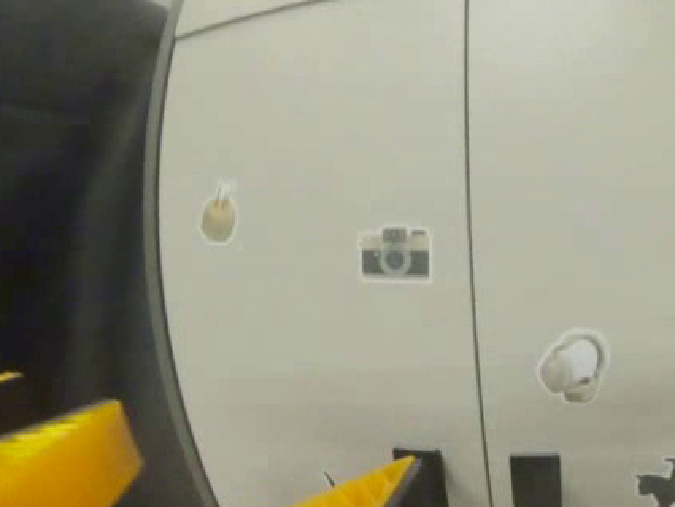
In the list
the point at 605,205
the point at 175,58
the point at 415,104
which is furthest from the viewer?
the point at 175,58

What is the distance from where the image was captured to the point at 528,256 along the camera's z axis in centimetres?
27.8

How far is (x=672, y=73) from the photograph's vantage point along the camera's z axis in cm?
23.9

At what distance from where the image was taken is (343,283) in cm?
33.0

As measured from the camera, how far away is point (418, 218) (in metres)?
0.31

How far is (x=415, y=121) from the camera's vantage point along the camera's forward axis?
0.31 meters

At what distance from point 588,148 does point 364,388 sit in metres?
0.22

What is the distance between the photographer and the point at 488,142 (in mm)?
290

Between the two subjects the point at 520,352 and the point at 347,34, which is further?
the point at 347,34

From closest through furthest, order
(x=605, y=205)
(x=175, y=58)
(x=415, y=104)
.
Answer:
(x=605, y=205), (x=415, y=104), (x=175, y=58)

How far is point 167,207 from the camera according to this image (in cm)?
39.4

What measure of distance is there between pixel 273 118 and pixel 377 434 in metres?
0.25

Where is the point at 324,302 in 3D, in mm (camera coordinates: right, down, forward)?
(-9, 36, 336)

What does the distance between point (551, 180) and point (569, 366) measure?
0.13m

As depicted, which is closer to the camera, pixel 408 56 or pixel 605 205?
pixel 605 205

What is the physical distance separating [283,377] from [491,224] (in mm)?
187

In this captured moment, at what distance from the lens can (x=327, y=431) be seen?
1.114ft

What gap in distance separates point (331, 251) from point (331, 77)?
13.5 centimetres

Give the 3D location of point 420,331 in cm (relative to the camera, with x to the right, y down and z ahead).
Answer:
(4.9, 5.4, 30.7)

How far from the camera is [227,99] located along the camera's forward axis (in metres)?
0.38

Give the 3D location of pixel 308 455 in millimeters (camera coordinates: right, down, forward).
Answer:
(-32, 161, 348)

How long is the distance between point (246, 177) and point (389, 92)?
12.1 cm

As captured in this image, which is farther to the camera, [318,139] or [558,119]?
[318,139]
